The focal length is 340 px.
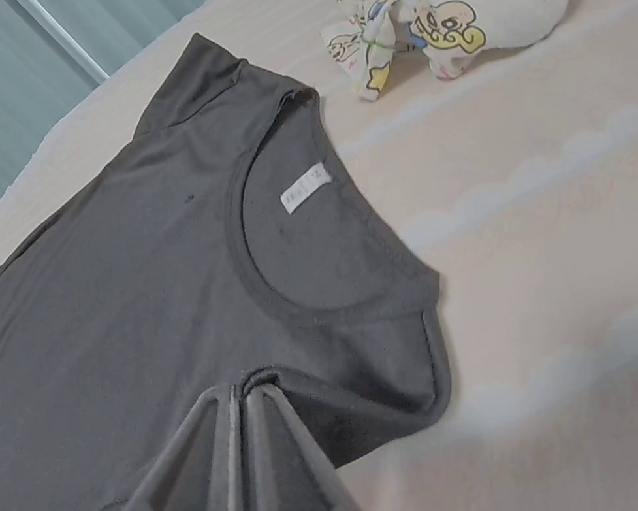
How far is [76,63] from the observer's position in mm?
1171

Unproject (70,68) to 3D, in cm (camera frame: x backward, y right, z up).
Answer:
(-118.1, -116.2, 89.5)

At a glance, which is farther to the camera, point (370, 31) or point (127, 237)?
point (127, 237)

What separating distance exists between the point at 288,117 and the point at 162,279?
0.485ft

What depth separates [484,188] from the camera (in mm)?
151

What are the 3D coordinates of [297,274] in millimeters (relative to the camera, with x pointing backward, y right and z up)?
(-168, -10, -9)

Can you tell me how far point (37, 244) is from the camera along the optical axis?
1.162ft

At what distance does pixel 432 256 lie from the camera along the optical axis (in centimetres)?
14.6

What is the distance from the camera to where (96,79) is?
1265 millimetres

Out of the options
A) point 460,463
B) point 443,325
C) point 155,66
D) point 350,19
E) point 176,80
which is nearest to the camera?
point 460,463

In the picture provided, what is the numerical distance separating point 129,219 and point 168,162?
6.8cm

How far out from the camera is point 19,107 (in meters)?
1.233

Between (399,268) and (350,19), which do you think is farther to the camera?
(350,19)

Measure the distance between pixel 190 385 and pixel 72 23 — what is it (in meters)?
1.727

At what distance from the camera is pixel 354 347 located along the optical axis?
13.2 centimetres

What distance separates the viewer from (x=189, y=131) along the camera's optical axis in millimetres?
305

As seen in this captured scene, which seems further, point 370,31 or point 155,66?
point 155,66

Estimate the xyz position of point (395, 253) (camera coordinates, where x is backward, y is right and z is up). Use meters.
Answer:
(-0.153, 0.034, 0.000)

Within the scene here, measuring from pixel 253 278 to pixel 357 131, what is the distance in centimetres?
11.1

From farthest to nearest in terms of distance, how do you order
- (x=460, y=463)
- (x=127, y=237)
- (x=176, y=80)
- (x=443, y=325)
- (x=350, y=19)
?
1. (x=176, y=80)
2. (x=350, y=19)
3. (x=127, y=237)
4. (x=443, y=325)
5. (x=460, y=463)

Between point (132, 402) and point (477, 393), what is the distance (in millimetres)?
162

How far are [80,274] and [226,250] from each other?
0.166m

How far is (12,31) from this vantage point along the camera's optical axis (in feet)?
3.061
